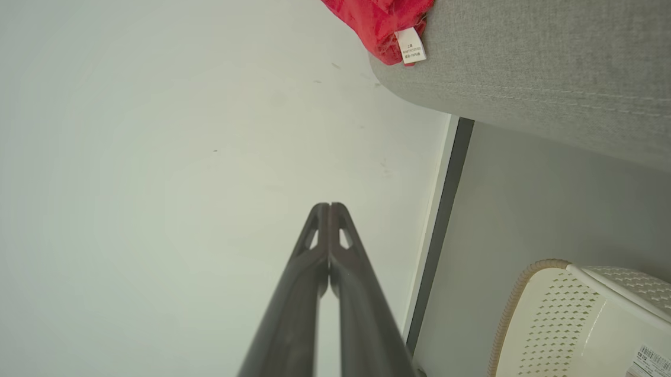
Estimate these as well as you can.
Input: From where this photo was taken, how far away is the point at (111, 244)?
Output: 0.668 m
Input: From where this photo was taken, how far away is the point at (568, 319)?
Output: 0.412 m
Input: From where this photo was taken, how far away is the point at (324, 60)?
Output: 0.591 m
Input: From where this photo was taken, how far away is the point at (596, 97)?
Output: 0.137 m
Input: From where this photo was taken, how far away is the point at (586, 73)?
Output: 0.135 m
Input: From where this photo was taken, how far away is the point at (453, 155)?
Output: 0.704 m
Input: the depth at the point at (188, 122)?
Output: 0.597 m
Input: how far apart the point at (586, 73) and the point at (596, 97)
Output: 0.013 m
